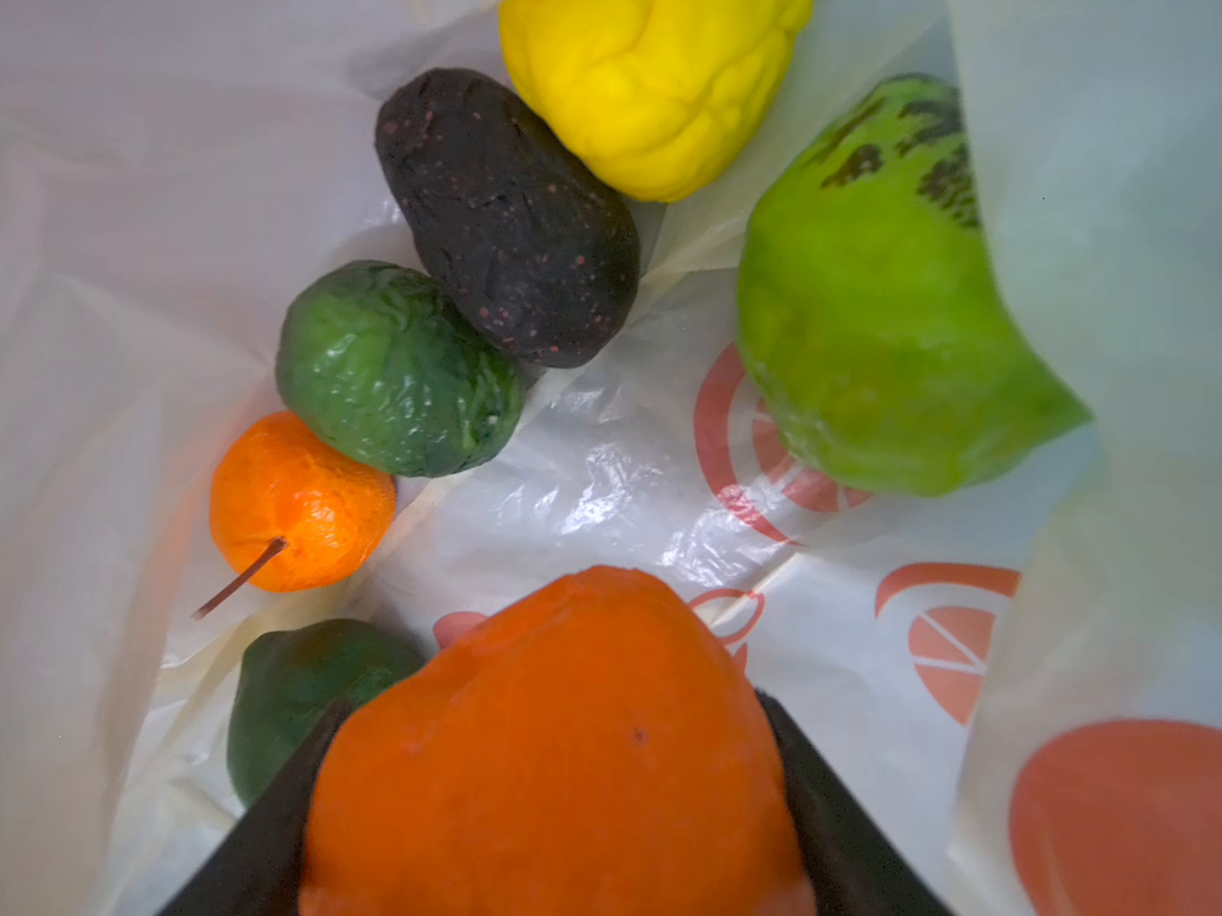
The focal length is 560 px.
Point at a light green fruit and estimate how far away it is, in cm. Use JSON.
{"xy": [882, 315], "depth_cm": 10.0}
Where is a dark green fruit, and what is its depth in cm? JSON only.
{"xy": [393, 367], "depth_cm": 15.0}
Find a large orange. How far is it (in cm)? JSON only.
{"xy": [547, 771], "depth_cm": 6.8}
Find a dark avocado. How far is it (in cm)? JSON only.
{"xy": [505, 215], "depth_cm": 13.0}
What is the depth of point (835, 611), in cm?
16.6
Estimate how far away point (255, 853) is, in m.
0.064
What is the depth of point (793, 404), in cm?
12.1
